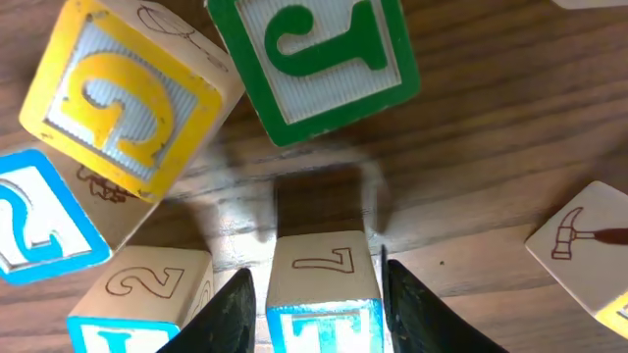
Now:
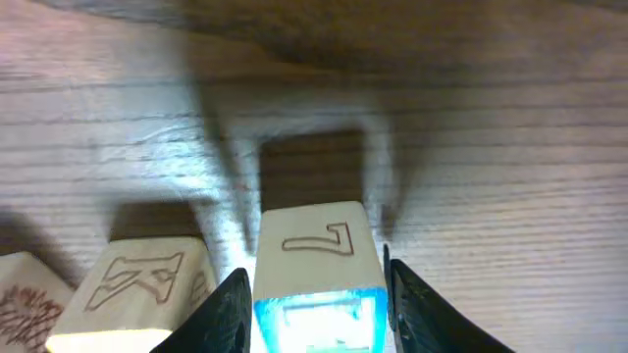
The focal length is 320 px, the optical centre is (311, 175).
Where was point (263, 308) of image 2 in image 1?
moved
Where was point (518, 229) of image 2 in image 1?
out of view
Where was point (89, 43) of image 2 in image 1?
out of view
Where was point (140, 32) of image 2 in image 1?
out of view
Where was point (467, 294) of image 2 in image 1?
out of view
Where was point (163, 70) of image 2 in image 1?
out of view
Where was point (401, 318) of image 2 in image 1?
on the gripper
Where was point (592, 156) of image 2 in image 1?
out of view
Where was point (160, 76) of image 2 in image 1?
out of view
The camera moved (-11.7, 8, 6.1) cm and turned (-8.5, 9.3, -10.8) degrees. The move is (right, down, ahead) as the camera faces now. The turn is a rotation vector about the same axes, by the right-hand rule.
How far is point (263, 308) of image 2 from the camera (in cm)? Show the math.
Same point in image 1: it moved, so can't triangulate
Estimated depth ≈ 7.1 cm
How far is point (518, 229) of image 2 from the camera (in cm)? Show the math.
Same point in image 1: out of view, so can't triangulate
Estimated depth ≈ 10.3 cm
